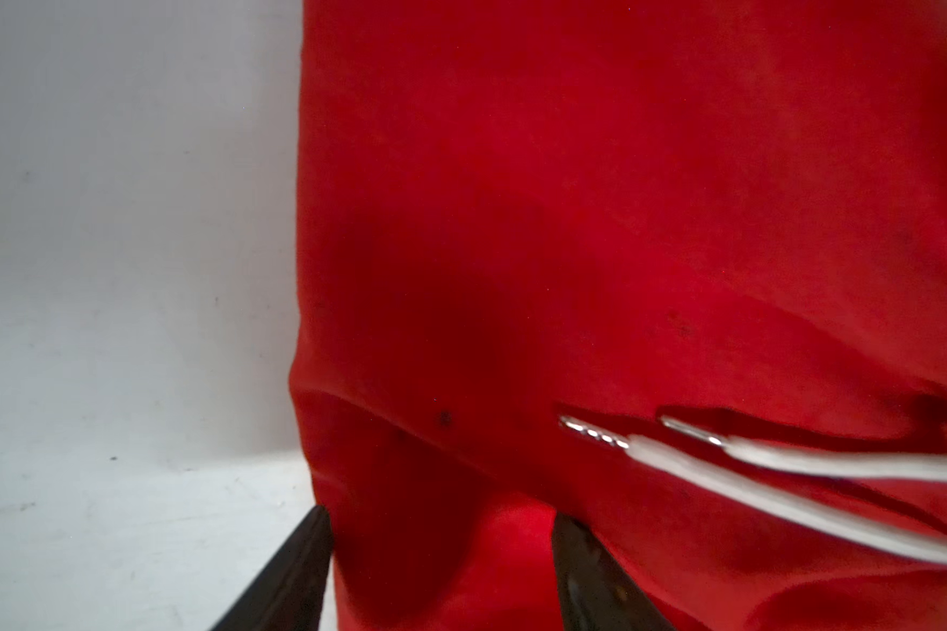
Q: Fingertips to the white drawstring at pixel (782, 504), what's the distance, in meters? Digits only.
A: 0.089
